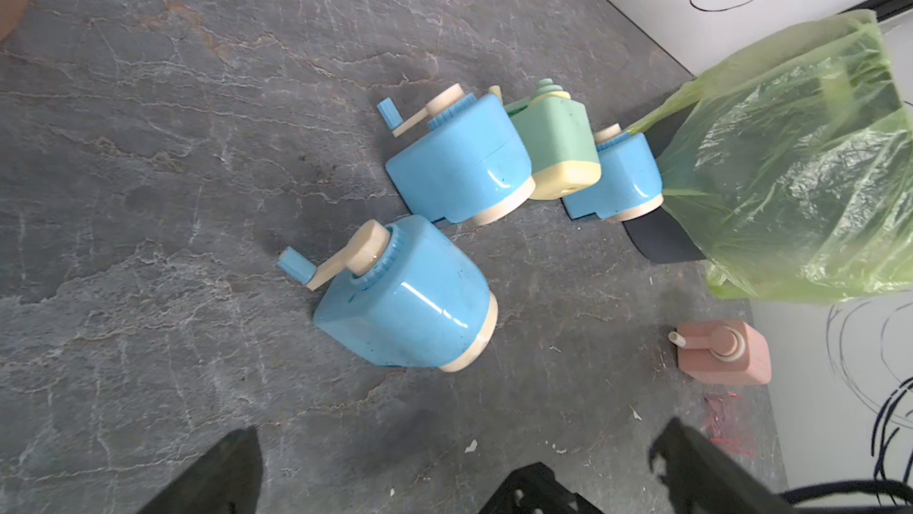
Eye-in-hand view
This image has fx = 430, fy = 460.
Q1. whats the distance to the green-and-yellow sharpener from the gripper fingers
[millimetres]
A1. 252 millimetres

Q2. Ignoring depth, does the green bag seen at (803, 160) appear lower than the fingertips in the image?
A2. no

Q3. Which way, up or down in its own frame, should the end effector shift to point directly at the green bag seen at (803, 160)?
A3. down

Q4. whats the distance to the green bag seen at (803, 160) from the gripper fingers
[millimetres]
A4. 358 millimetres

